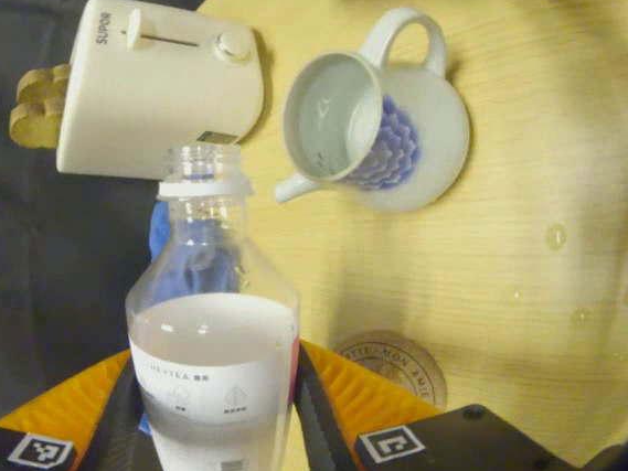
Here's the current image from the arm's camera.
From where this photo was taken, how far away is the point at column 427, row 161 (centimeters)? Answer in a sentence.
The estimated depth of the point at column 427, row 161 from the camera is 16.3cm.
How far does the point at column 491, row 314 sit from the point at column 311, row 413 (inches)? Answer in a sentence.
Taking depth into account, the point at column 311, row 413 and the point at column 491, row 314 are 5.2in apart.
